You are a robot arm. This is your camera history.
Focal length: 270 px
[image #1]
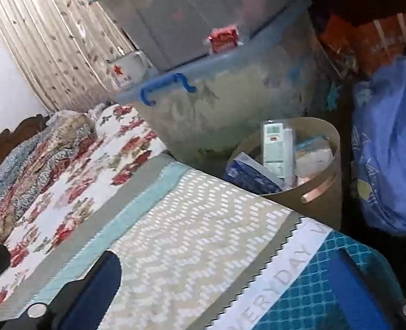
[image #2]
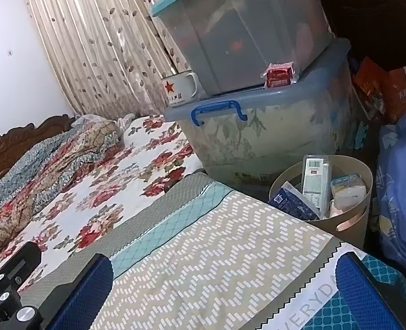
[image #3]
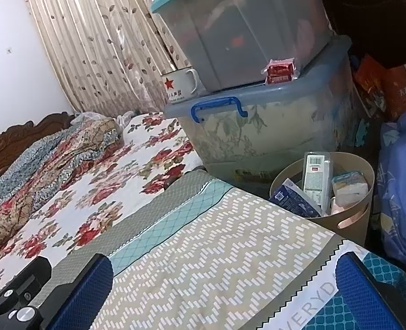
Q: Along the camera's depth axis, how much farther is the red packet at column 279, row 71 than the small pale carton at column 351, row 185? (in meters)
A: 0.103m
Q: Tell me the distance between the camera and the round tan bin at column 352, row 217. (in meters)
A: 0.418m
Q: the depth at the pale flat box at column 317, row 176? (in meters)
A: 0.518m
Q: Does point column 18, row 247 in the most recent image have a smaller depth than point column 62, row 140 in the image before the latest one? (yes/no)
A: yes
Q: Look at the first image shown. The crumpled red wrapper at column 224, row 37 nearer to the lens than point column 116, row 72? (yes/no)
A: yes
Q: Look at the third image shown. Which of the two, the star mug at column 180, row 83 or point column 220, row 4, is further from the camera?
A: the star mug at column 180, row 83
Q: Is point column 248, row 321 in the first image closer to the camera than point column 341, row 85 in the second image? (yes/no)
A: yes
